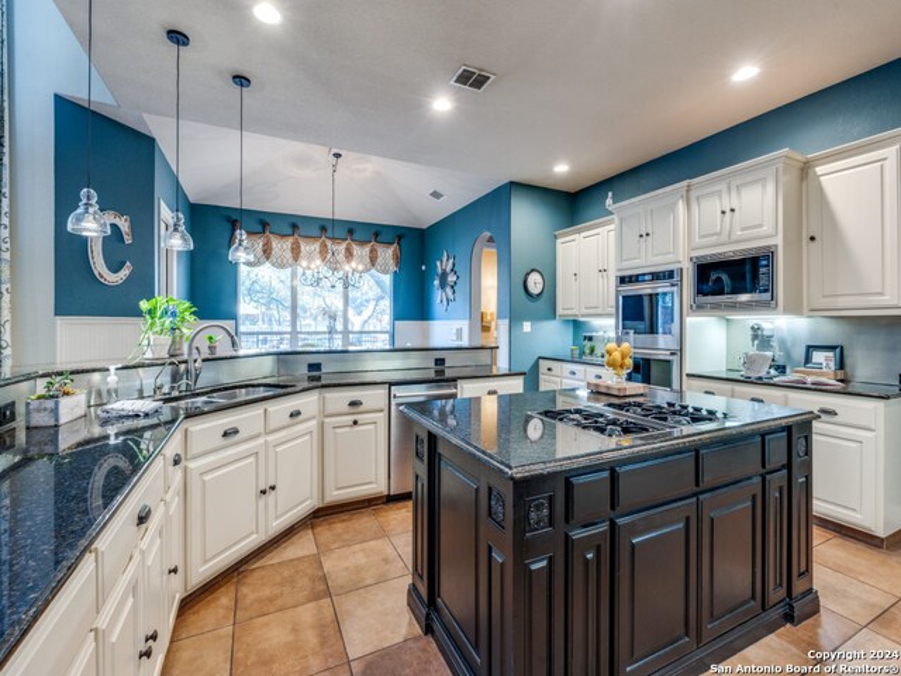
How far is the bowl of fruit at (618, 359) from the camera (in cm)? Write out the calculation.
Edge pixels: (620, 336), (620, 381)
True span ~ 24.4 cm
Span in the image = 381 - 336 = 45 px
Focal length ~ 420 px
Distance = focal length * true span / span in the image = 420 * 24.4 / 45 = 227.7 cm
